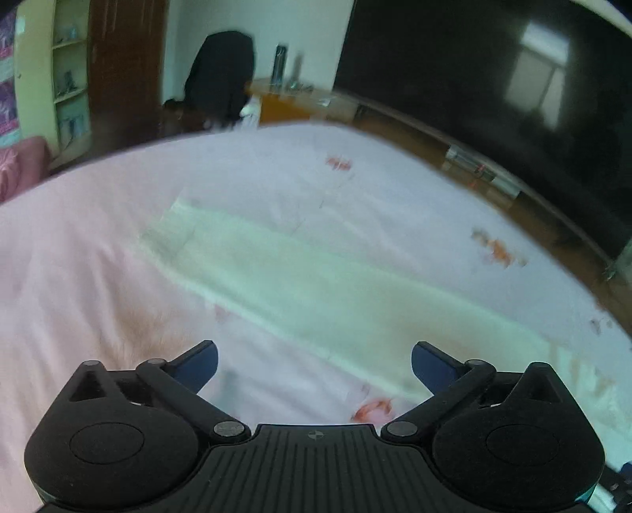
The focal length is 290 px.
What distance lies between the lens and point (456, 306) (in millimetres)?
233

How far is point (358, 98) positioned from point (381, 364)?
1071mm

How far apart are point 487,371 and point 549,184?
0.906 meters

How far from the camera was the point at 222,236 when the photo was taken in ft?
0.735

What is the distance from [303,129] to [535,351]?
445 millimetres

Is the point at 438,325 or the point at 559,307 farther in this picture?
the point at 559,307

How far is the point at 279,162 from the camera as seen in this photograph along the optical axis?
13.18 inches

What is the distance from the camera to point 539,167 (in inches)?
25.74

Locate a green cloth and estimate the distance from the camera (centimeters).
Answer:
[300,276], 21.5 centimeters

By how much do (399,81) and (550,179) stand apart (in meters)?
0.595

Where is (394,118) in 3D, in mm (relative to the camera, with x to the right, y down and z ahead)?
(289, -567, 953)

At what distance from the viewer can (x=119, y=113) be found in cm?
204.1

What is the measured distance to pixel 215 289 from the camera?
18.9 cm

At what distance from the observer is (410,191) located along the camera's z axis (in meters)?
0.366

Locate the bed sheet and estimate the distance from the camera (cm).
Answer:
(99, 245), 18.5 cm

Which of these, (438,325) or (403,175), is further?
(403,175)

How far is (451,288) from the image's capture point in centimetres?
24.9

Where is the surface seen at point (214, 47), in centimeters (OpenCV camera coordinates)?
(-71.7, -158.3, 153.6)

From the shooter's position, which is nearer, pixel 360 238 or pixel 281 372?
pixel 281 372
